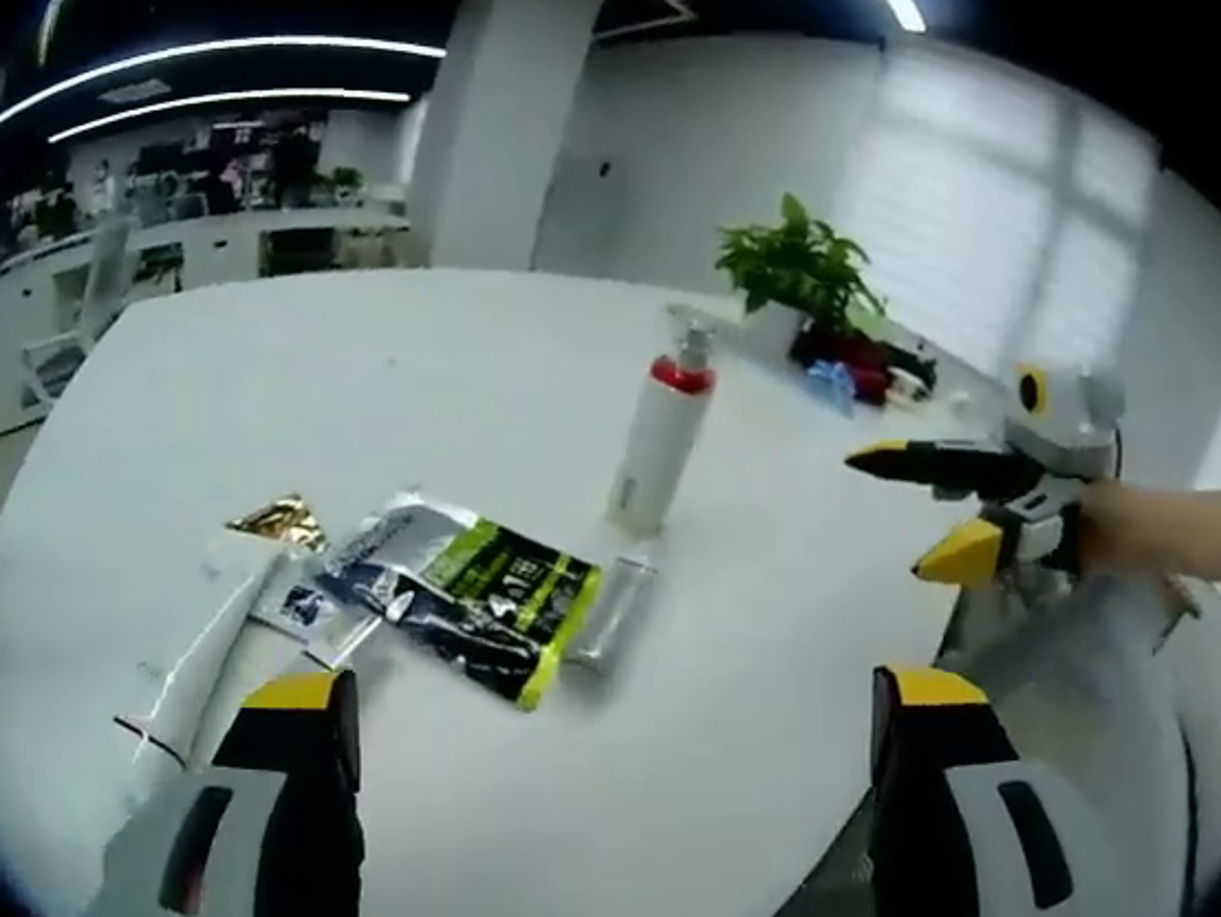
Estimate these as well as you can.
**Horizontal centring check: should the gold wrapper move left or right, with the camera held still?**
right

**The potted plant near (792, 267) is where the gold wrapper has to end up. Which way does it move, left or right?**
right

**left or right: which way does the gold wrapper go to reach the white bottle?**
right

**Is the white bottle under 70 mm across?**
yes

**Which way does the gold wrapper need to move relative to the camera to reach the potted plant, farther or closer?**
farther

**Hey, can you tell me whether the white bottle is closer to the camera or farther from it than the potted plant?**
closer

**Considering only the image's vertical axis, to reach the gold wrapper, which way does the white bottle need to move?**
down

